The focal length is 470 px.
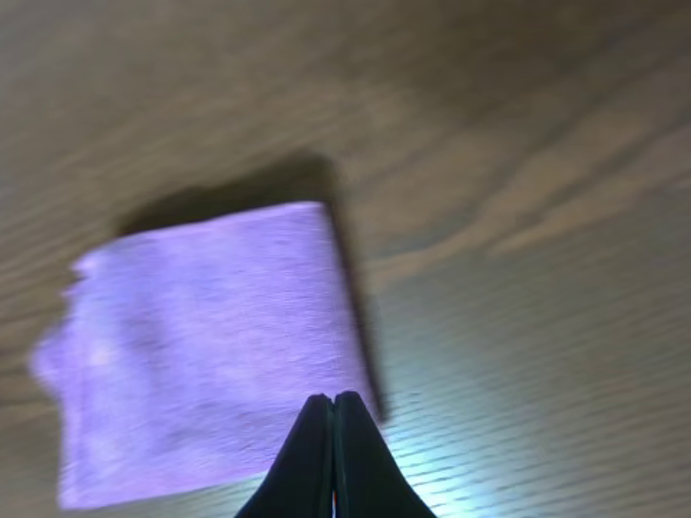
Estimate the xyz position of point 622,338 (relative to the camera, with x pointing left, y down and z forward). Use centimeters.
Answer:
(-11.7, 3.4, 20.0)

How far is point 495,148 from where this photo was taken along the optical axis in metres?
0.203

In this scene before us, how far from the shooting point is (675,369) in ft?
0.648

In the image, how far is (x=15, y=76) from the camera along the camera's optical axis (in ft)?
0.801

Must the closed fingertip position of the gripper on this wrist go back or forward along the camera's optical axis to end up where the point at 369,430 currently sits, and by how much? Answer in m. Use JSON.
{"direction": "back", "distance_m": 0.020}

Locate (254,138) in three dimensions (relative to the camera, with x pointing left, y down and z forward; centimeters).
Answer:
(4.4, -5.8, 22.2)

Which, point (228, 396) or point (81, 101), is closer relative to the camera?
point (228, 396)

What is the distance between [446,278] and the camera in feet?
0.693

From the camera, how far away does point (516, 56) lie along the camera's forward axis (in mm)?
198

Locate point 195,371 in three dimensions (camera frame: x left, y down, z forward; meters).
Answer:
(0.069, 0.051, 0.210)

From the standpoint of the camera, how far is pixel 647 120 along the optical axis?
0.191m

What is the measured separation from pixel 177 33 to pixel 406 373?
19.8 cm

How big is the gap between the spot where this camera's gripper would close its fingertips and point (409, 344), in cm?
12.7

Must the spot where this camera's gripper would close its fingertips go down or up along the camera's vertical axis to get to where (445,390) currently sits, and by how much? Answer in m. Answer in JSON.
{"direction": "down", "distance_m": 0.026}

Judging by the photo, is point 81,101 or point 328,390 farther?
point 81,101

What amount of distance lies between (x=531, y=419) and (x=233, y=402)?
0.437ft

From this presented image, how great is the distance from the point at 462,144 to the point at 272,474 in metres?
0.174

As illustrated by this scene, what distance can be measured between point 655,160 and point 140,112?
236 millimetres

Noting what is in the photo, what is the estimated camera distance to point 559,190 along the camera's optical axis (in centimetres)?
20.0

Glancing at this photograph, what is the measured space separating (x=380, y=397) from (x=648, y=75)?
17.7 centimetres

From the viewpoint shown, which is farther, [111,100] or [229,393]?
[111,100]

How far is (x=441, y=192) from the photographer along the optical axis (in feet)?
0.684

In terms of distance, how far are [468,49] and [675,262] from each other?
0.403 ft

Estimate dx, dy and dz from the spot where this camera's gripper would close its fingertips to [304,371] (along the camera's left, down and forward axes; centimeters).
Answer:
(1.4, 1.6, 11.4)

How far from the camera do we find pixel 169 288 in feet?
0.694
